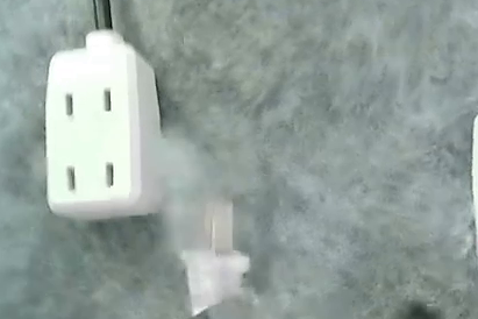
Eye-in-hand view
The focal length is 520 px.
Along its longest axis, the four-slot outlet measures 59 millimeters.
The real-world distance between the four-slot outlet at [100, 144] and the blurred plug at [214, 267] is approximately 49 millimeters.
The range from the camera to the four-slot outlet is 153 millimeters.
